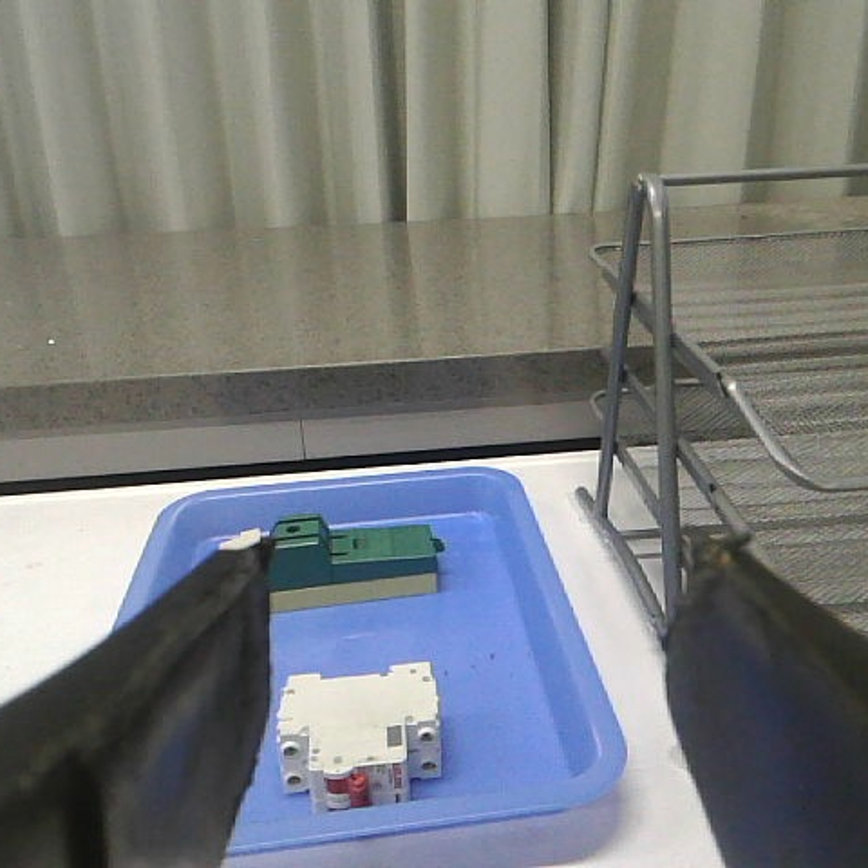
Seen from the wrist camera, if the arm fetches the white boxy component at (x=357, y=729) and brings it back to the gripper's starting point, is the trip out a move to the left? Answer: Yes.
Which half of the photo, left or right, would you crop off to get rid of the part of the flat blue tray at (x=565, y=633)? Answer: Right.
To centre the flat blue tray at (x=565, y=633) in the photo, should the camera be panned left or right? Answer: Right.
